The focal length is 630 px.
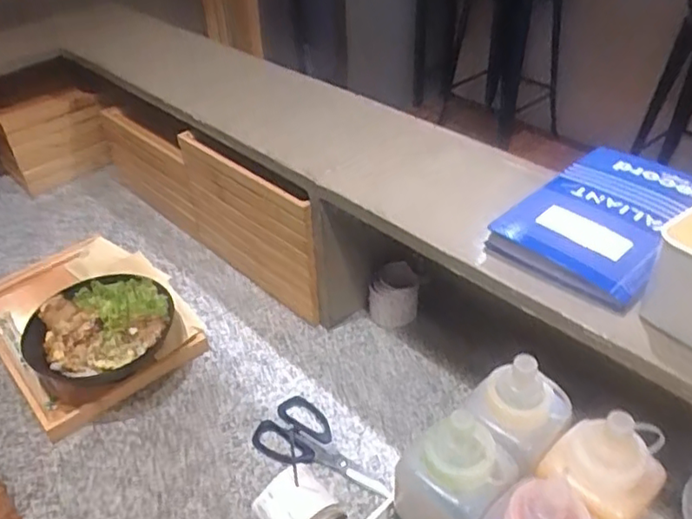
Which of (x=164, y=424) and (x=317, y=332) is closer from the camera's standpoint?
(x=164, y=424)

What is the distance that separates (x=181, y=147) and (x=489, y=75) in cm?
214.4

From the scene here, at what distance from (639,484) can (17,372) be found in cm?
70.6

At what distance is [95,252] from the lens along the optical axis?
0.946m

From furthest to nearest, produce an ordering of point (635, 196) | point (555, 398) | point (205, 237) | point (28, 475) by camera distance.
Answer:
point (205, 237) → point (28, 475) → point (635, 196) → point (555, 398)

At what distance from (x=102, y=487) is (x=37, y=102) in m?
0.646

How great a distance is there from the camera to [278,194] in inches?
29.71

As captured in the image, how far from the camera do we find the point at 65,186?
1144 mm

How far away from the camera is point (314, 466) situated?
68.8 centimetres

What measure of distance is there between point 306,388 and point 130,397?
0.215 metres

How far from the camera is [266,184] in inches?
30.47

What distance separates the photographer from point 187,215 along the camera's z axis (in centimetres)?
98.1

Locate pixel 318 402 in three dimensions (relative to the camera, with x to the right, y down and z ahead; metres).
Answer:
(-0.034, 0.171, 0.754)

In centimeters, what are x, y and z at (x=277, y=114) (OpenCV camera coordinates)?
(-12.0, -25.2, 109.7)

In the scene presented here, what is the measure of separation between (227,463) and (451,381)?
0.917 ft

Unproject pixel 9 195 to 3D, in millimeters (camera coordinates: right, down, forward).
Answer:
(-606, -115, 1110)

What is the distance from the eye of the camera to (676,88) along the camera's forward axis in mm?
2143

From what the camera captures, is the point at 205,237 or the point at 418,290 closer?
the point at 418,290

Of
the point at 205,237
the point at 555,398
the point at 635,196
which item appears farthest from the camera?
the point at 205,237

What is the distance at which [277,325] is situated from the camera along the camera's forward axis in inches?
34.00

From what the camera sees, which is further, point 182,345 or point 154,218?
point 154,218

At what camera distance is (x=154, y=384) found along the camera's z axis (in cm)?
77.8

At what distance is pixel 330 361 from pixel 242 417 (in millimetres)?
133
